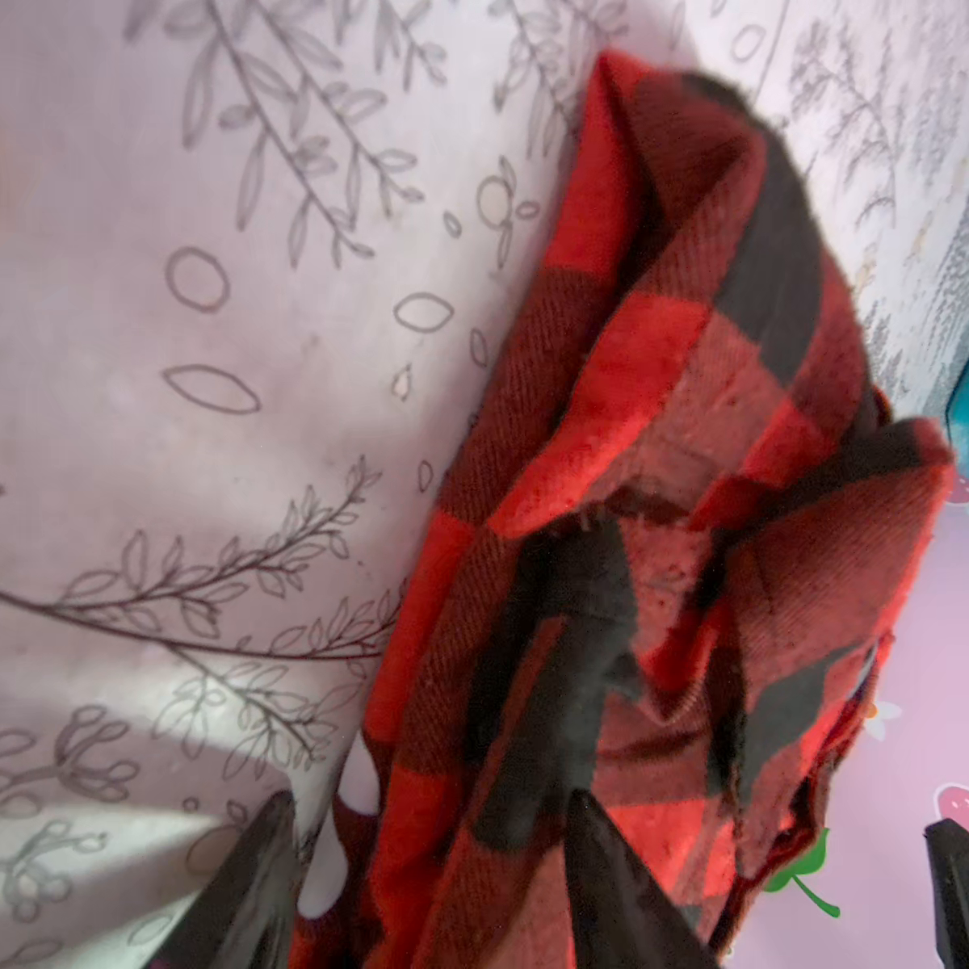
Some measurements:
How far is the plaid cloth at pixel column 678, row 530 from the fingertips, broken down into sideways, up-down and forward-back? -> 4.5 cm to the right / 4.0 cm up / 2.3 cm forward
